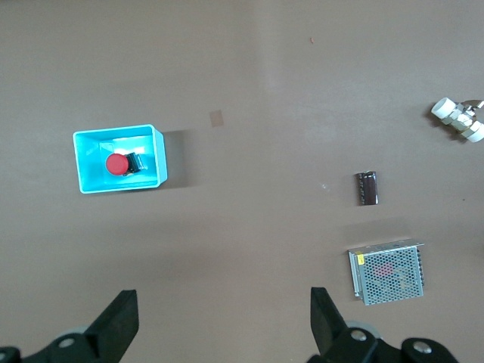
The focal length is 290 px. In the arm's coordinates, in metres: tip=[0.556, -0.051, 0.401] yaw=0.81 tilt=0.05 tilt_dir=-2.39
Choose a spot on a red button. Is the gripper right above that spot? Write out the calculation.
Red button: pixel (115, 163)
Spot straight below the gripper: (249, 198)
Gap right in the image ≈ -0.225 m
Gap up in the image ≈ 0.073 m
Image right, in the arm's axes = (cos(yaw), sin(yaw)) = (cos(0.81), sin(0.81)) = (0.689, 0.724)
Image up, in the arm's axes = (-sin(yaw), cos(yaw)) = (-0.724, 0.689)
Move = gap right × image right + gap up × image up = -0.225 × (0.689, 0.724) + 0.073 × (-0.724, 0.689) = (-0.208, -0.113) m
New position = tip + move = (0.556, -0.051) + (-0.208, -0.113) = (0.348, -0.164) m
Distance to move = √((-0.208)² + (-0.113)²) = 0.237 m
Lined up (within 0.02 m)? 0.237 ≥ 0.02, so no
